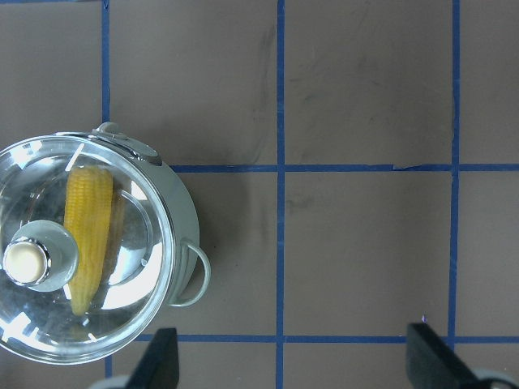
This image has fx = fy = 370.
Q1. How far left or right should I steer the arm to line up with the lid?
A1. It comes to 20.8 cm left.

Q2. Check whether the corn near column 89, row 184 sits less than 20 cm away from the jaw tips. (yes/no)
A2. No.

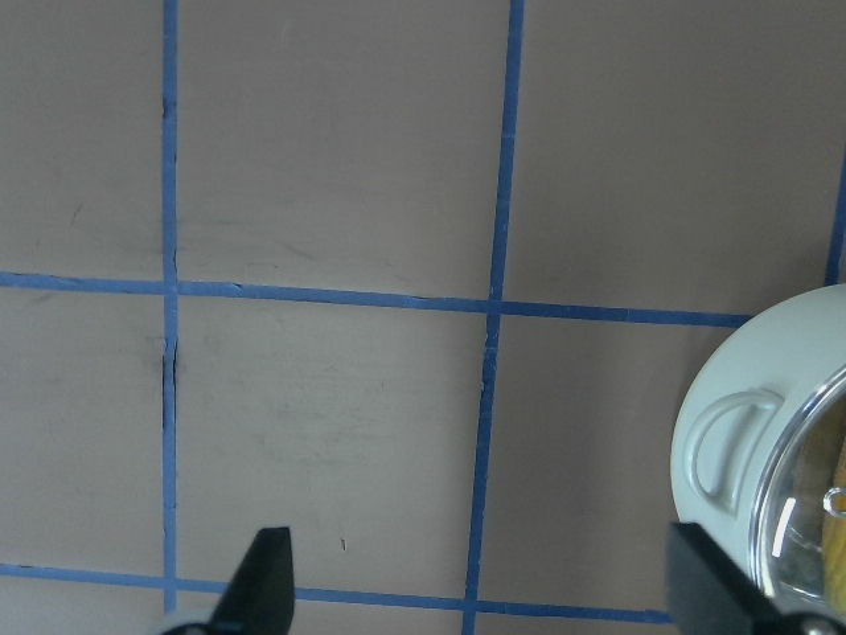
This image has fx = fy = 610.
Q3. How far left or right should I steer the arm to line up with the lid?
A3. It comes to 22.2 cm right.

